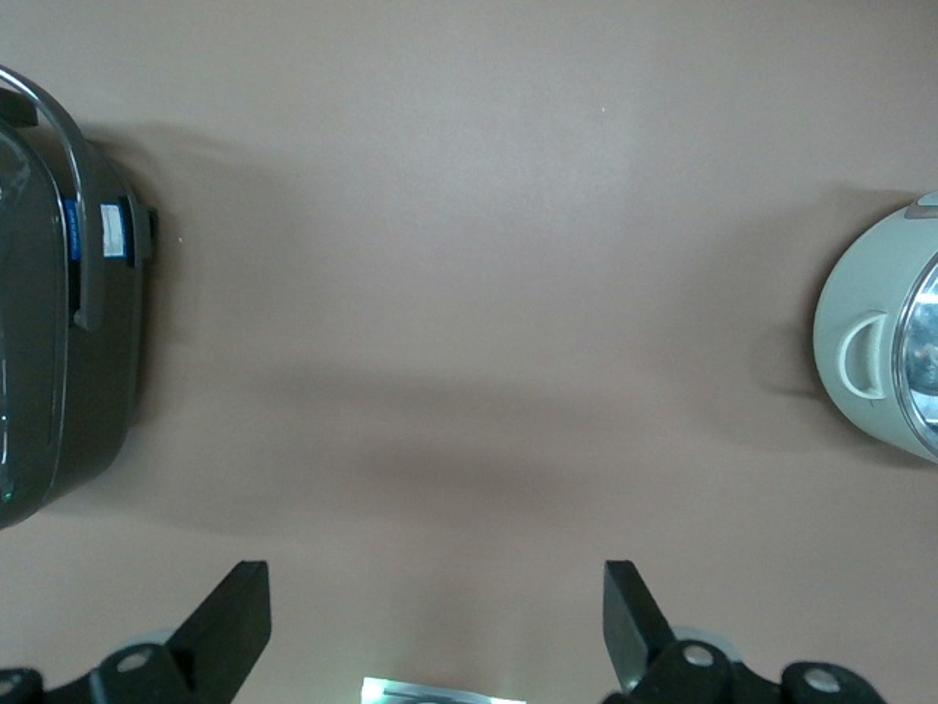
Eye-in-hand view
Getting the fingertips onto the lid @ (34, 301) requires moving 32.1 cm left, 8.2 cm up and 26.8 cm forward.
In image space, the end effector points at the grey side handle @ (90, 314) after moving up.
Along the gripper's pointing direction, the grey side handle @ (90, 314) lies ahead of the fingertips by 29.5 cm.
To center on the grey side handle @ (90, 314), the arm must translate left.
